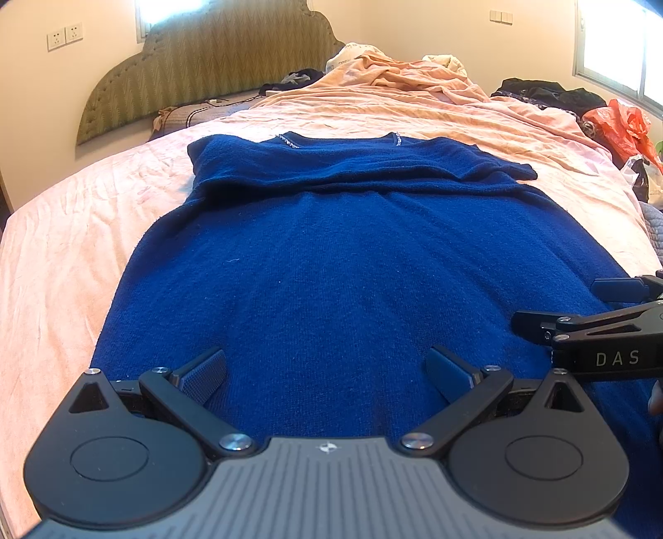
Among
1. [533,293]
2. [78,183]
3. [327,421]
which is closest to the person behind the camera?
[327,421]

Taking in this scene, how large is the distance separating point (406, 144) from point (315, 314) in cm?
36.0

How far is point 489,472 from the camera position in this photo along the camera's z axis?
0.045 m

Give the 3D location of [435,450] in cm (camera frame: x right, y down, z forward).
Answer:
(2.4, 3.7, 5.6)

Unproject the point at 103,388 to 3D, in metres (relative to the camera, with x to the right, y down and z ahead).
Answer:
(-0.067, 0.034, 0.072)

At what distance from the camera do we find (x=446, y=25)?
1.613 meters

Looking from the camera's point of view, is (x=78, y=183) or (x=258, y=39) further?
(x=258, y=39)

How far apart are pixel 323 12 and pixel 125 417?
2.521m

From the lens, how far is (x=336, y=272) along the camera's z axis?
0.187 meters

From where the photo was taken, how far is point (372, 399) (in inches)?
4.77

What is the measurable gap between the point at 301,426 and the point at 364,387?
32 mm

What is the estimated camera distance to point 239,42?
130.5 centimetres

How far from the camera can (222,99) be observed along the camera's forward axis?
4.366 feet

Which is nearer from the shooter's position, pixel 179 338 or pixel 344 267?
pixel 179 338

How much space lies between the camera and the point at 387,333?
149 mm

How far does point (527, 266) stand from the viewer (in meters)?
0.193

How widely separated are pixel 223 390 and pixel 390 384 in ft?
0.241

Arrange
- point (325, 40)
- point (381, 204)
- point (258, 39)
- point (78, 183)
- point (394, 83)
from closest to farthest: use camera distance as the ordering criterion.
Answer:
1. point (381, 204)
2. point (78, 183)
3. point (394, 83)
4. point (258, 39)
5. point (325, 40)

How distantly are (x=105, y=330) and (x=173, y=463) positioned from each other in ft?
0.433

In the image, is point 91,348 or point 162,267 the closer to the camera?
point 91,348

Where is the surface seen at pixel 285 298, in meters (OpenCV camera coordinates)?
(-0.022, 0.012, 0.170)

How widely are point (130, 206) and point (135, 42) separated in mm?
1358

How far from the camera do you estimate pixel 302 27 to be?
5.069 feet
